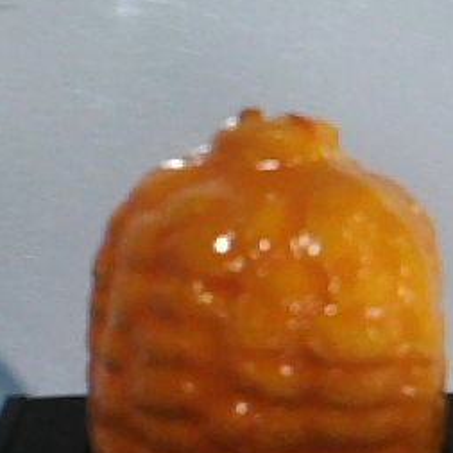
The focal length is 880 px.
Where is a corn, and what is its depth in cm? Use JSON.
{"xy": [269, 362], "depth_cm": 8.9}
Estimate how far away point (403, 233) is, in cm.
21.8
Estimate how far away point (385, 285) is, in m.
0.095
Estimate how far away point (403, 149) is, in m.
0.237
